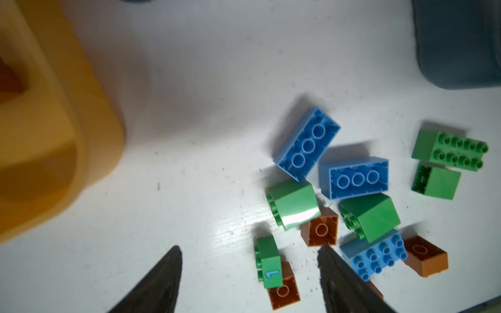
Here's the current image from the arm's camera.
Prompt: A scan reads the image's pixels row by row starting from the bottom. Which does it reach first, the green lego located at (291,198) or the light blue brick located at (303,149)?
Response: the green lego

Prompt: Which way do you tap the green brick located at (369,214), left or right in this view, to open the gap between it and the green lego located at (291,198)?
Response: right

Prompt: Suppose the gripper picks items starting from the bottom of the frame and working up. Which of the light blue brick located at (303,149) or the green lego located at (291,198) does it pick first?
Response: the green lego

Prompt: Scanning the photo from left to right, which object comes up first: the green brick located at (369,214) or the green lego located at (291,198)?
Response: the green lego

